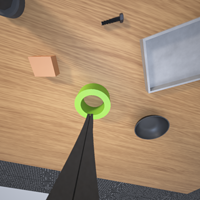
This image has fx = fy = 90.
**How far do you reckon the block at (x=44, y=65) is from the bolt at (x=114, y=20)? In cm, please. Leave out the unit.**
21.1

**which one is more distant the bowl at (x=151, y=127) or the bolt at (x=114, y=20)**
bowl

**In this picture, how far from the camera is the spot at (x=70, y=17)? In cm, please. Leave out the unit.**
22.9

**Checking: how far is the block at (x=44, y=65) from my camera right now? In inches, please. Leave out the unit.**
10.2

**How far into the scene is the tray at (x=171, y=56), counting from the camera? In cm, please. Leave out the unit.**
26.0

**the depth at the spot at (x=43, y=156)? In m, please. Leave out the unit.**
0.554

